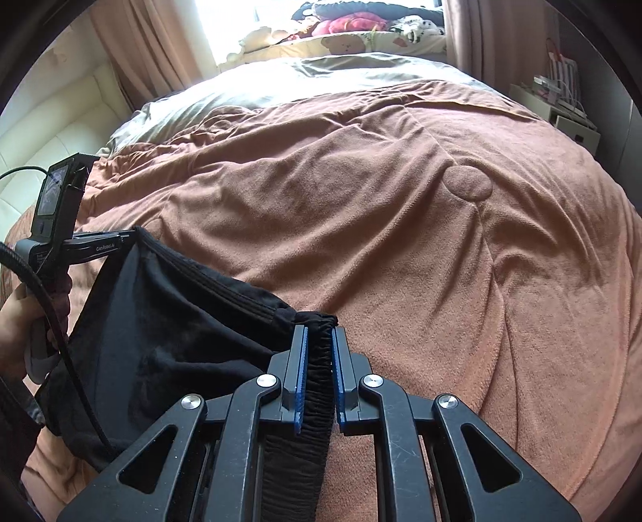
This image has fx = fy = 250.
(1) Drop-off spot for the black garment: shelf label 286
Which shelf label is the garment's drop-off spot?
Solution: 286
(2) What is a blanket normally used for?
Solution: Keeping warm in bed
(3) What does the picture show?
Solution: A gripper holds the edge of a black garment over a bed with a brownish-pink blanket, while a hand at the left holds another black device against the garment.
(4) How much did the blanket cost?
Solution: Can't tell from the photo
(5) The gathered elastic waistband at column 169, row 341 is how far from the camera?
Solution: 16.5 centimeters
